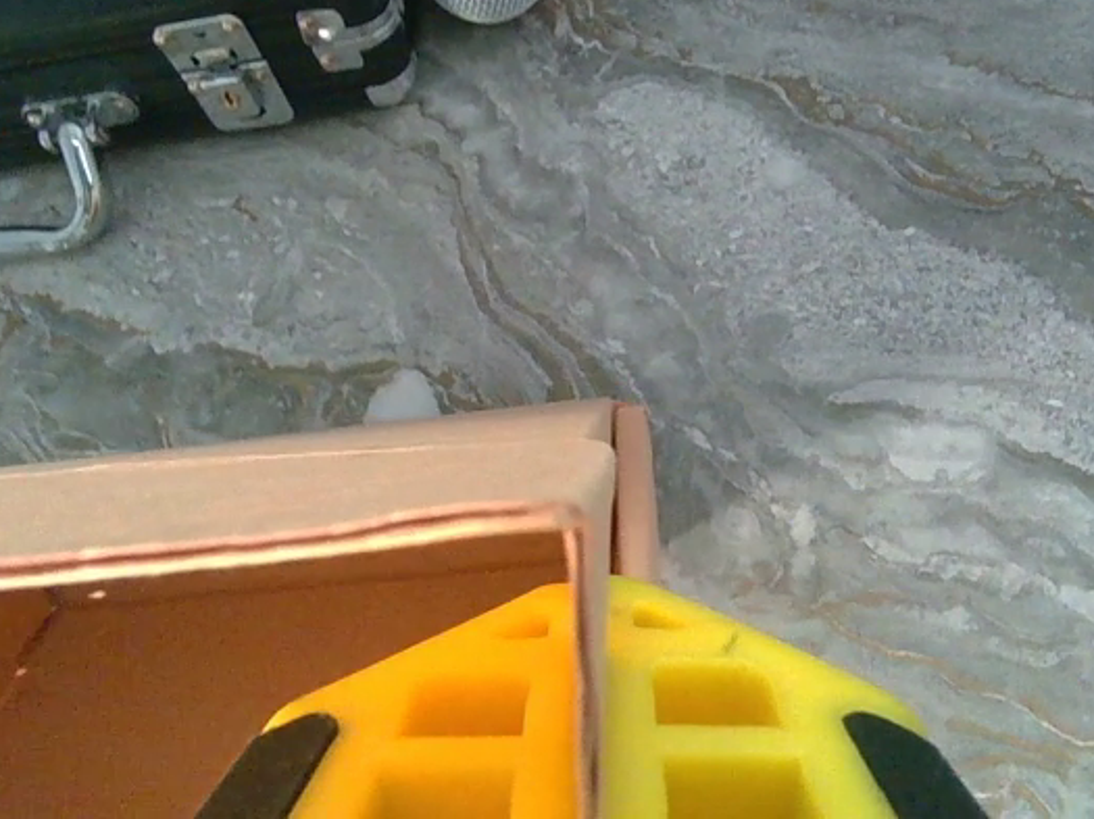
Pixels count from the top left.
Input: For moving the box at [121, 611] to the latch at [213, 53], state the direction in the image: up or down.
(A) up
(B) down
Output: (A)
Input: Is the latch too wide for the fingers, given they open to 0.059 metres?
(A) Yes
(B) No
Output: (B)
